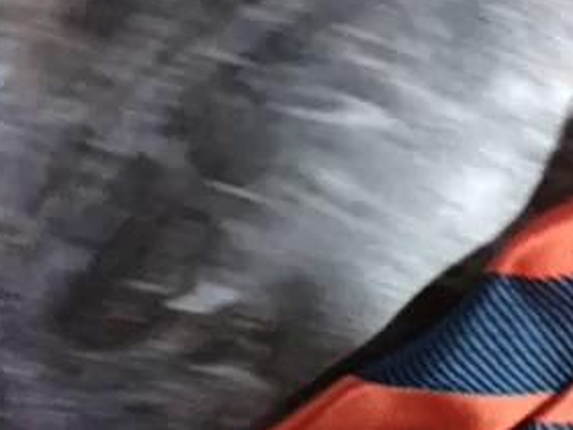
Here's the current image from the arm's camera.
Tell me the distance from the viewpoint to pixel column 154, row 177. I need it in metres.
around 0.086 m
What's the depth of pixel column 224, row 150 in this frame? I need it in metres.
around 0.086 m
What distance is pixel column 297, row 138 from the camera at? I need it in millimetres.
around 87 mm
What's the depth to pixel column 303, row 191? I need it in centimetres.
around 8.9 cm
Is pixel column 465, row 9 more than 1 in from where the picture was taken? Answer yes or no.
yes
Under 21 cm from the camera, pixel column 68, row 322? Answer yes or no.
yes
